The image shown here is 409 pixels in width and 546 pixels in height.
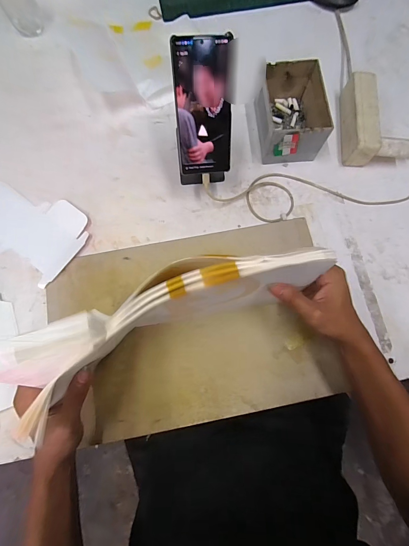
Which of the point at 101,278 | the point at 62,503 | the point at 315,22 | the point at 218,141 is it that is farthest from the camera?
the point at 315,22

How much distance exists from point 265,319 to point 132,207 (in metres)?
0.302

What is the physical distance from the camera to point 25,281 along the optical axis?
474 millimetres

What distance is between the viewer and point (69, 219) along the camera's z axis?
0.493 metres

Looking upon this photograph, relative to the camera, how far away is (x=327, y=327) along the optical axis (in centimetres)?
33.3

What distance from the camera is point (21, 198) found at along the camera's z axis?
1.649 feet

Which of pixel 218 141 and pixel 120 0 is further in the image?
pixel 120 0

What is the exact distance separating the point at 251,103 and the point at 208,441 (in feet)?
2.108

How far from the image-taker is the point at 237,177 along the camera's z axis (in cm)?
52.0

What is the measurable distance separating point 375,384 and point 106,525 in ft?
3.918

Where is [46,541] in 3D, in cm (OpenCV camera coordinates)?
(-17.7, 30.0, 31.6)

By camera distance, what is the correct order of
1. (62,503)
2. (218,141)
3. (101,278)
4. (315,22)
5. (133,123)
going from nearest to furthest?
(62,503), (218,141), (101,278), (133,123), (315,22)

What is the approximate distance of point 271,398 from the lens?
42.6 centimetres

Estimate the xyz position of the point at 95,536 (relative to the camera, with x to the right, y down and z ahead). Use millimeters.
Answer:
(-388, 937, 1003)

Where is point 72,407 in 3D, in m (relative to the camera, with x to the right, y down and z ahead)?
(-0.148, 0.150, 0.316)

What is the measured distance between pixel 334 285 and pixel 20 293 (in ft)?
1.575

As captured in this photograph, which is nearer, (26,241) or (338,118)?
(26,241)

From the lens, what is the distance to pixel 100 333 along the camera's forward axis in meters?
0.271

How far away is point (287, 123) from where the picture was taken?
542 millimetres

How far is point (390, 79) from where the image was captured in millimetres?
579

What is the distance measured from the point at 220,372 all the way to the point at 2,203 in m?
0.475

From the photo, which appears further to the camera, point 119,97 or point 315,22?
point 315,22

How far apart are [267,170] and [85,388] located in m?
0.456
